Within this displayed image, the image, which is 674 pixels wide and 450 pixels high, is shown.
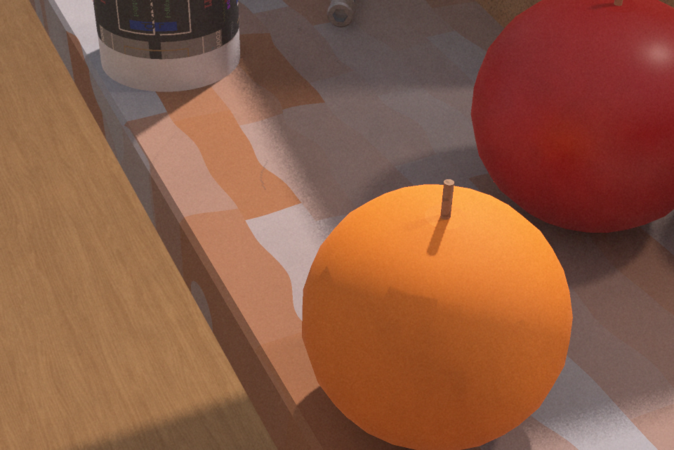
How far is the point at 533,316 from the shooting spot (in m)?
0.244

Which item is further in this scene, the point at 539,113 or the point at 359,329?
the point at 539,113

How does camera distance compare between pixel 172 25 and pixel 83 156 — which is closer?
pixel 172 25

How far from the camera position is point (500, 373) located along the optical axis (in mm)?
241

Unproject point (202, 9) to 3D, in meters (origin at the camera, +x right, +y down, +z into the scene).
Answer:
(-0.053, -0.085, 0.410)

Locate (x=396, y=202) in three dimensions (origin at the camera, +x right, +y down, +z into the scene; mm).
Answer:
(15, -6, 260)

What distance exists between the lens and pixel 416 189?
0.267 m

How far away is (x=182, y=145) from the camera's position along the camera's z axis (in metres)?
0.394

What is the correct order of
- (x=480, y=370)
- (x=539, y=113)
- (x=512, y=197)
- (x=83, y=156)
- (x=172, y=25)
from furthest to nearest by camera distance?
(x=83, y=156)
(x=172, y=25)
(x=512, y=197)
(x=539, y=113)
(x=480, y=370)

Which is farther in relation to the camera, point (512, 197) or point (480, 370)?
point (512, 197)

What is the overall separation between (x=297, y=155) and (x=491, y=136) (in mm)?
87

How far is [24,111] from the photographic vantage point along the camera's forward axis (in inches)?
79.77

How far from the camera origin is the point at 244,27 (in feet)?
1.558

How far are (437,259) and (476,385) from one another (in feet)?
0.101

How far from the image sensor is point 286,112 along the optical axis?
415 millimetres

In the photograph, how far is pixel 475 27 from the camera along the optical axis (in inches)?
18.87

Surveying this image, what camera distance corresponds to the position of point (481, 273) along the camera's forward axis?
9.51 inches

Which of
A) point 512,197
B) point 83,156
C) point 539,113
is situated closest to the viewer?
point 539,113

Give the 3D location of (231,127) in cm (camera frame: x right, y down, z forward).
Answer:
(-4.1, -3.8, 40.5)

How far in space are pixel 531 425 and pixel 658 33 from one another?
0.407ft

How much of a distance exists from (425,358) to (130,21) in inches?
8.97

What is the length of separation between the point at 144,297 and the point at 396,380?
4.567 ft

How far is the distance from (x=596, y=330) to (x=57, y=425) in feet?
3.890
